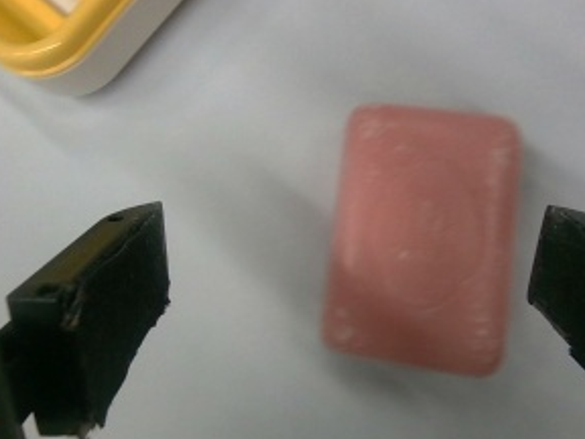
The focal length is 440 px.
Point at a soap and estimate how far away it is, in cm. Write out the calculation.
Position in the image: (423, 238)
Edge pixels: (410, 364), (439, 110)
Size in pixels = √((439 − 410)² + (364 − 110)²) = 256 px
Physical size ≈ 7.5 cm
Depth = focal length × physical size / size in pixels = 440 × 7.5 / 256 = 12.9 cm
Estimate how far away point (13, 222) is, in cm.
17.2
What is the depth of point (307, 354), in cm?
15.5
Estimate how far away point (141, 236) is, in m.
0.080
